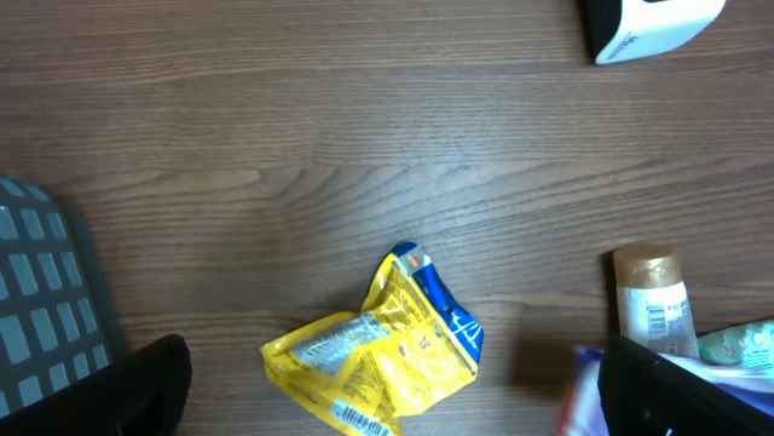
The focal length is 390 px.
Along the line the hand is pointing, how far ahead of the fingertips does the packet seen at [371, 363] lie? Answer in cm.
around 17.5 centimetres
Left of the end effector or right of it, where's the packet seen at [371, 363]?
left
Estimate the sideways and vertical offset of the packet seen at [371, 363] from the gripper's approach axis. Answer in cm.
left by 1.5 centimetres; down by 18.6 centimetres
